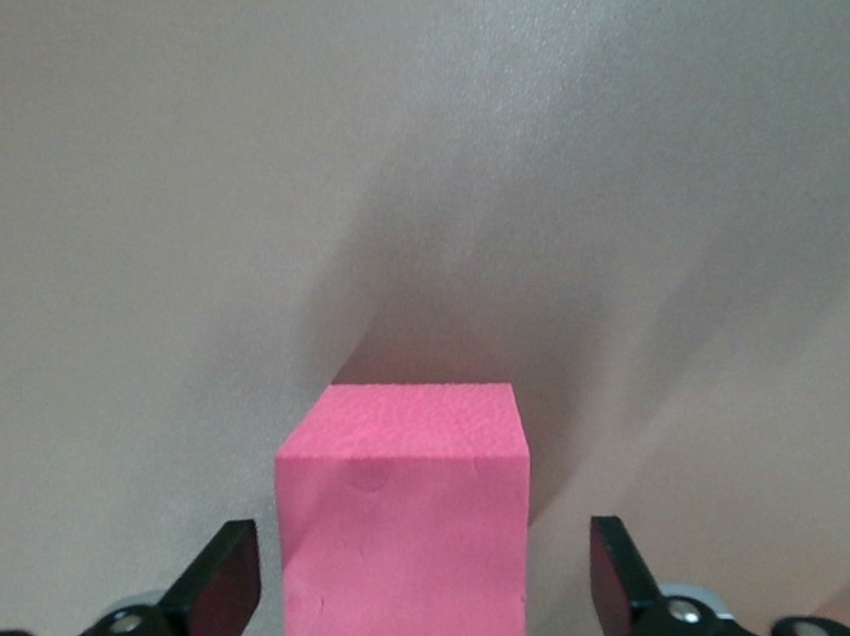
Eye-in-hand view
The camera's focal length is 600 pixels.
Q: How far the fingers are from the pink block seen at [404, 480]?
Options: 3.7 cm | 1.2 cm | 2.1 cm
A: 3.7 cm
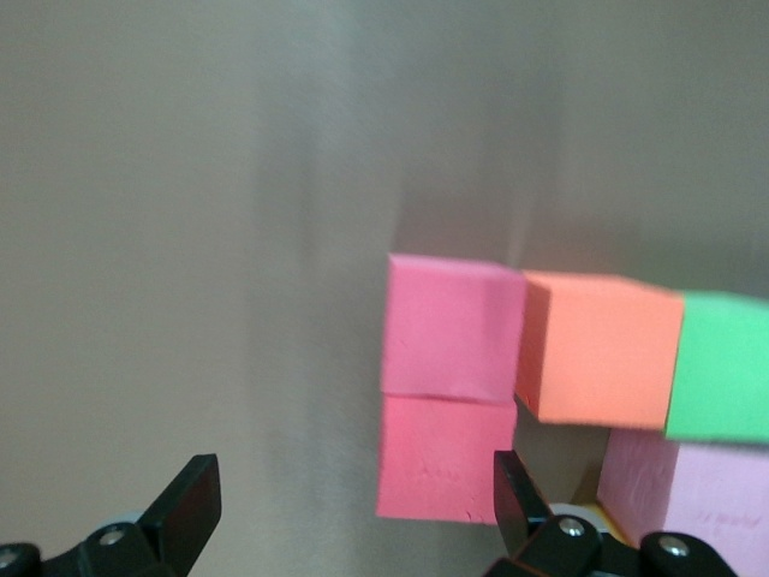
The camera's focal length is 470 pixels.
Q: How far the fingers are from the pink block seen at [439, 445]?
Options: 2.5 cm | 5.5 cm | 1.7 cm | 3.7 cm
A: 5.5 cm
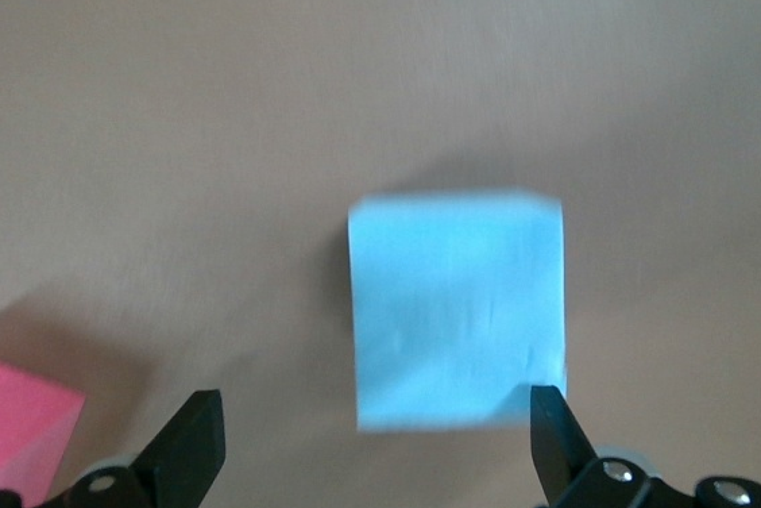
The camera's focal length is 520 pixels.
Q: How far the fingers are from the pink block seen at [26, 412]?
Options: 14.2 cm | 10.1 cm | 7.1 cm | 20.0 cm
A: 14.2 cm
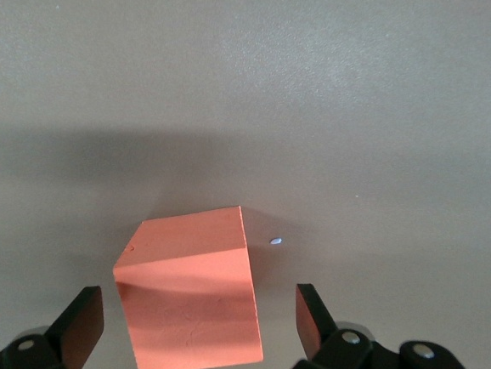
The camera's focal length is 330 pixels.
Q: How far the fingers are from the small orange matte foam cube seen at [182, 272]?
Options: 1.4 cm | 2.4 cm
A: 2.4 cm
